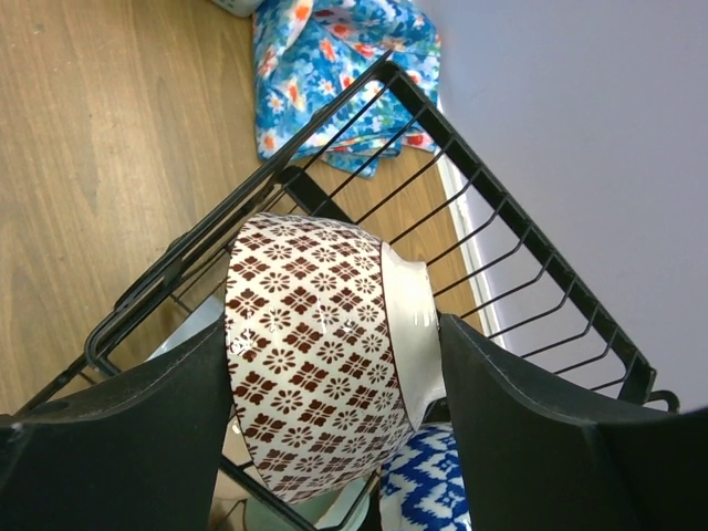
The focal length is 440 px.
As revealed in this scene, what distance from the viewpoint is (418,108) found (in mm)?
246

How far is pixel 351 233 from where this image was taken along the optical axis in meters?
0.158

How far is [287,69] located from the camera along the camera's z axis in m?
0.441

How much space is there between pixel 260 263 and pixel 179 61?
1.292ft

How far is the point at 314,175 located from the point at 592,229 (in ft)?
0.960

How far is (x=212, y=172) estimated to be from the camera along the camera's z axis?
0.431 meters

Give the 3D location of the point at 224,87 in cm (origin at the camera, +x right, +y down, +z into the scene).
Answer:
(-13.9, -18.8, 45.1)

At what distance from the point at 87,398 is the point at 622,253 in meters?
0.448

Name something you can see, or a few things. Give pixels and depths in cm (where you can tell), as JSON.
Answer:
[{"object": "blue-white patterned bowl", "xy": [426, 492]}, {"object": "beige patterned bowl", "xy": [315, 371], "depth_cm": 9.6}]

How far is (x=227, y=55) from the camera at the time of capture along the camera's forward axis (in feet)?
1.501

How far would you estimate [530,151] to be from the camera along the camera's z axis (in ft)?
1.554

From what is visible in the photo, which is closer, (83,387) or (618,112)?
(83,387)

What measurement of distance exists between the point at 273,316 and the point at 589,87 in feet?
1.348

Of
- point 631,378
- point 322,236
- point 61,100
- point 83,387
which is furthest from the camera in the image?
point 61,100

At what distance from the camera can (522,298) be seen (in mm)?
520

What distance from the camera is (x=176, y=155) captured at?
41.9cm

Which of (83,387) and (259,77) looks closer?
(83,387)

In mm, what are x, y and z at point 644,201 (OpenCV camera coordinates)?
(255, -59, 381)
